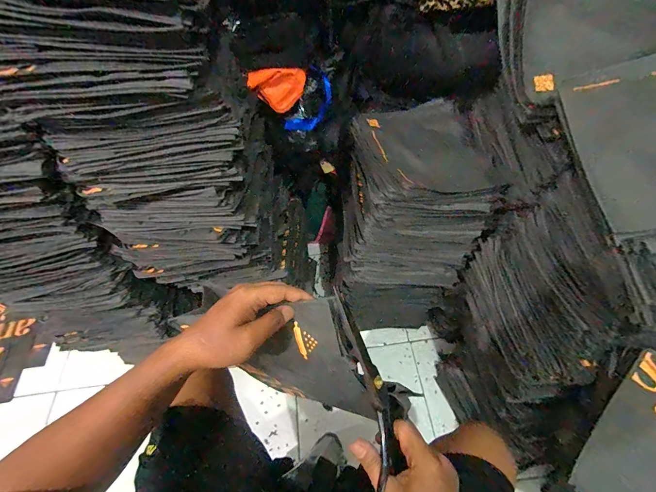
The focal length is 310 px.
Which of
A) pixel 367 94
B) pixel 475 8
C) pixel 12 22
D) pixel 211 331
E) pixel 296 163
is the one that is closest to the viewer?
pixel 211 331

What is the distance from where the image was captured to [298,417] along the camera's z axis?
3.141 feet

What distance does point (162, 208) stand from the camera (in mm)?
570

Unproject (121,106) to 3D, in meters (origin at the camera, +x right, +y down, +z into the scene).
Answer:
(-0.300, -0.203, 0.449)

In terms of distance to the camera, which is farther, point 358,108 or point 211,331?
point 358,108

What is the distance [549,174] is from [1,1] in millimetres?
907

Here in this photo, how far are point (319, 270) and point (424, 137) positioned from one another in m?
0.642

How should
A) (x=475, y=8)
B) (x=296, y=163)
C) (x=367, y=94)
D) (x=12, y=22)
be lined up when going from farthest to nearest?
(x=296, y=163), (x=367, y=94), (x=475, y=8), (x=12, y=22)

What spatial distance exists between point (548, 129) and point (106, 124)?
80.4 centimetres

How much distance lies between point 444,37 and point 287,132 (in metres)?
0.457

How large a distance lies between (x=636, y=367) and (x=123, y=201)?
3.191 ft

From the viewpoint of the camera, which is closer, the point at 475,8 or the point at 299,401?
the point at 475,8

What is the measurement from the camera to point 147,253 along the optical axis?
666 millimetres

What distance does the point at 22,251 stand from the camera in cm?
60.4

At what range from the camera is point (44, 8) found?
359 millimetres

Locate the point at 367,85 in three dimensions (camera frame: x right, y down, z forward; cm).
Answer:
(10.7, -44.1, 84.5)

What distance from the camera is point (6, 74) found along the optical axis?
38.8 cm

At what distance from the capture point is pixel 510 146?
721 mm

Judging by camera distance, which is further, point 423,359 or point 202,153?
point 423,359

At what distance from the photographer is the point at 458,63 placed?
2.422 ft

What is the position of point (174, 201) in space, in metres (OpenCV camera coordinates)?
(-0.280, -0.082, 0.563)

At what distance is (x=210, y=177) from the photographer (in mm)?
536

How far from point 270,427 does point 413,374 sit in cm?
48.5
